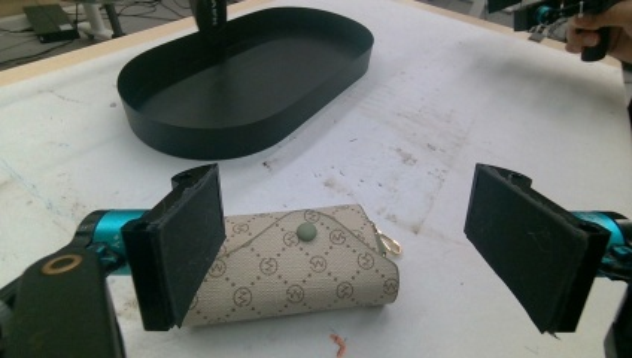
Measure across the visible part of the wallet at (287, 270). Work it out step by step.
True size ≈ 5.1 cm
Endpoints: (281, 213), (293, 314)
Size in the image = √((293 − 281)² + (314 − 213)²) = 102 px
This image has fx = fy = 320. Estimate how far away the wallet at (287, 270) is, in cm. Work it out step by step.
Depth = focal length × true size ÷ size in the image = 320 × 5.1 ÷ 102 = 16.0 cm
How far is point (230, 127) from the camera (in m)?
0.231
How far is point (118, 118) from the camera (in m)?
0.274
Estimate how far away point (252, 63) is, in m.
0.366
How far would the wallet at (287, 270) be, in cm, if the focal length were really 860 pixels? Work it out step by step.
Depth = focal length × true size ÷ size in the image = 860 × 5.1 ÷ 102 = 43.0 cm
